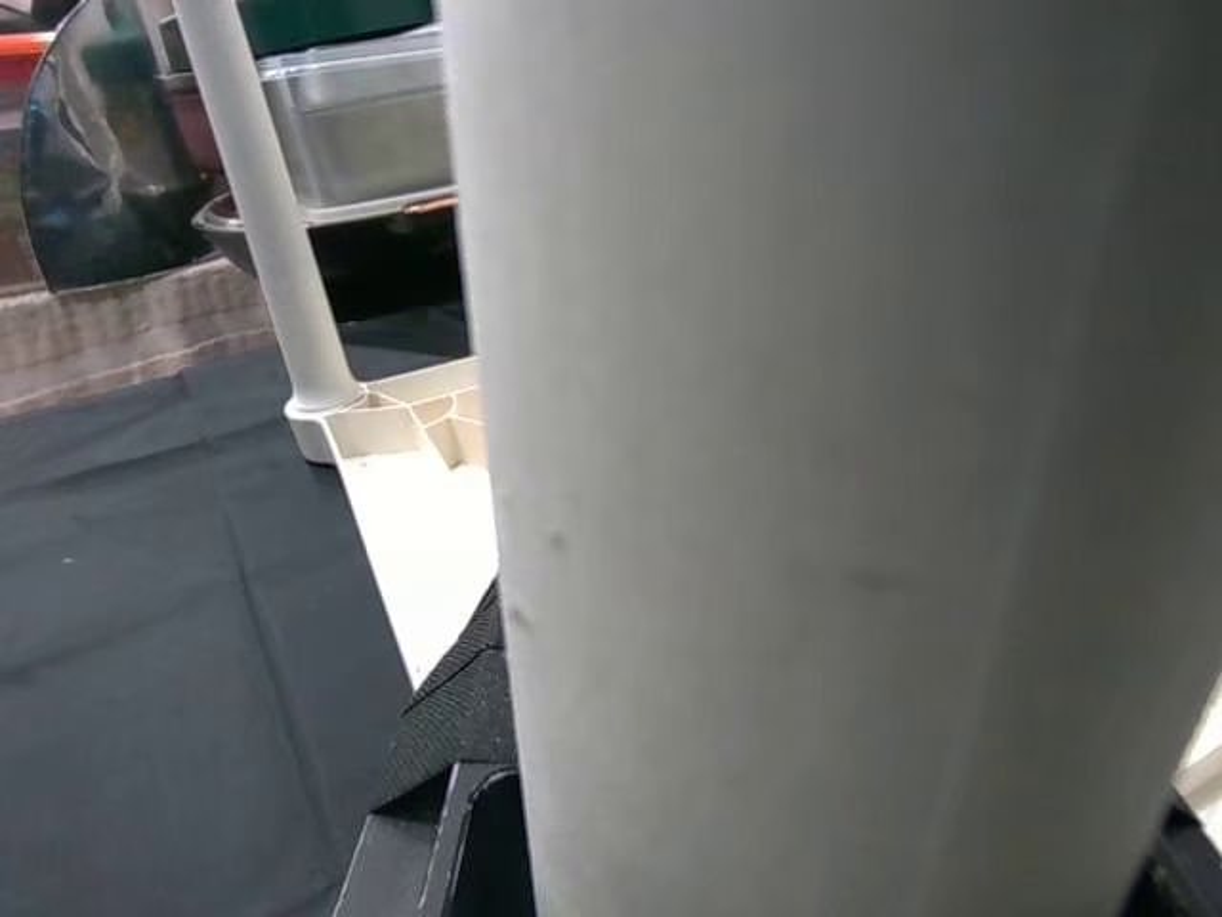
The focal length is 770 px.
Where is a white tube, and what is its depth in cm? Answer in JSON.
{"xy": [214, 33], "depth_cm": 38.8}
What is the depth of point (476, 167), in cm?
4.6
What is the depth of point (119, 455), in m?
0.531
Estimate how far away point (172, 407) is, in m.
0.592
